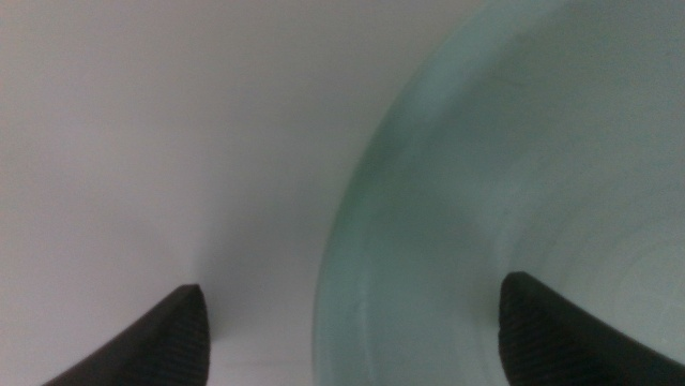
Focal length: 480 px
Q: Depth estimate for the surface at (90, 173), please. Reply in plain English.
A: The surface at (90, 173) is at a depth of 11.3cm.
Q: Quick one: depth of the surface at (117, 305)? Reply in plain English.
A: The z-distance from the camera to the surface at (117, 305) is 11.8cm.
Q: Please compute the straight-line distance between the surface at (416, 97) and the surface at (519, 367). Reply in plain English.
A: A string stretched from the surface at (416, 97) to the surface at (519, 367) would measure 6.6cm.
Q: the depth at the surface at (133, 17)? Reply in plain English.
A: The range from the camera to the surface at (133, 17) is 10.9cm.
